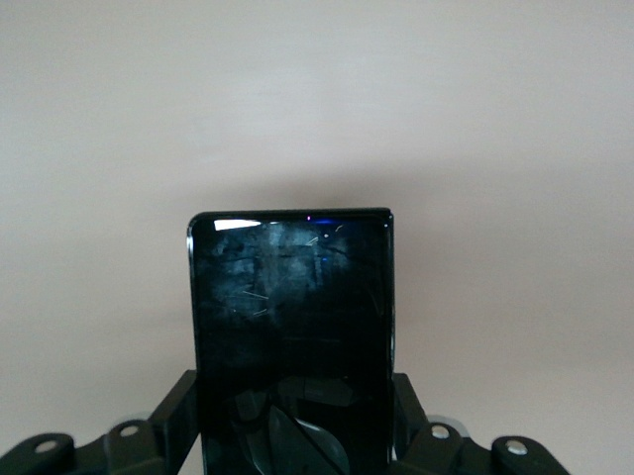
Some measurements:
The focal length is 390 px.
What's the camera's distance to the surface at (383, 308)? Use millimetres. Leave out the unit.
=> 131
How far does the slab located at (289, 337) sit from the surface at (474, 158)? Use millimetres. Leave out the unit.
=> 209
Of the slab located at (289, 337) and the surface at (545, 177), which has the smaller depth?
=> slab located at (289, 337)
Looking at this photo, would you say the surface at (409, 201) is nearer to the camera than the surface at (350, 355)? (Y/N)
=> N
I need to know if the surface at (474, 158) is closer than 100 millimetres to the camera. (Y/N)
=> N
